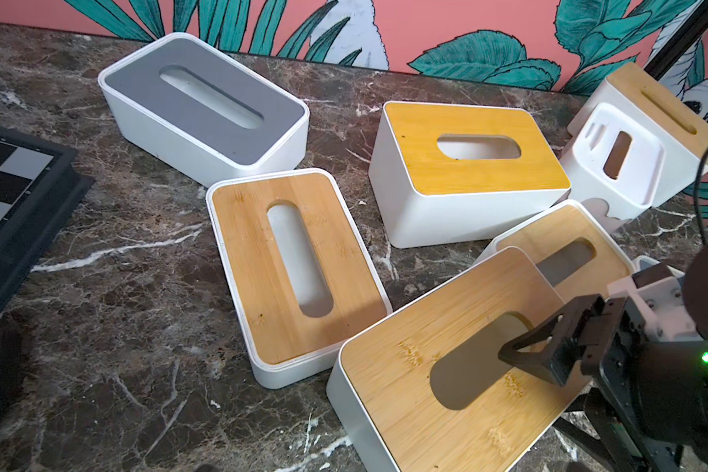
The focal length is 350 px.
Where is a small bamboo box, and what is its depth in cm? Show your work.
Location: (305, 286)
Endpoints: (230, 290), (366, 250)
Size in pixels = sqrt((366 - 230)^2 + (290 - 250)^2) = 142 px
Real size ≈ 12.2 cm
Distance = focal length * real size / size in pixels = 350 * 12.2 / 142 = 30.1 cm
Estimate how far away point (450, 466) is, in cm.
22.8
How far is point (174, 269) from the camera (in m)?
0.335
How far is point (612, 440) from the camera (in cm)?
21.3
